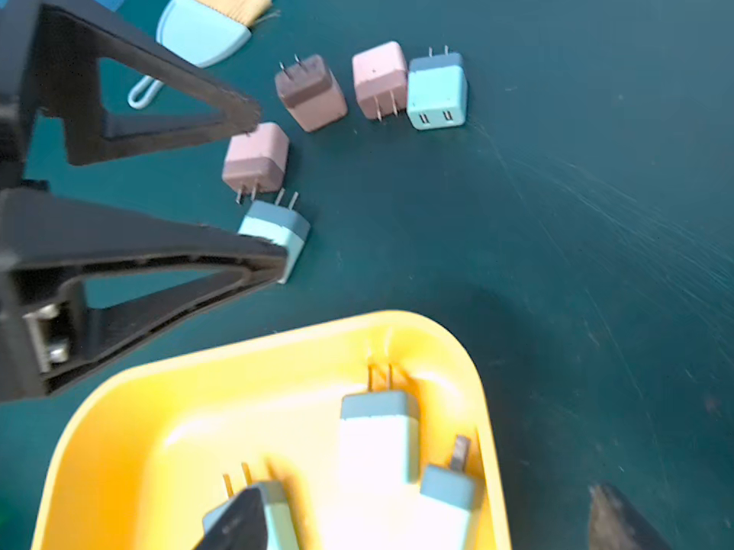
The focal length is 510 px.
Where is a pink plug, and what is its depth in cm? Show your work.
Position in the image: (256, 159)
Endpoints: (223, 178), (288, 147)
Apparent size = sqrt((288 - 223)^2 + (178 - 147)^2) = 72 px
Physical size: about 5.5 cm
Distance from the camera = focal length * physical size / apparent size = 510 * 5.5 / 72 = 39.0 cm
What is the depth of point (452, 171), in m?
0.376
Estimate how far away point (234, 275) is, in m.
0.181
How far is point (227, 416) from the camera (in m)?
0.336
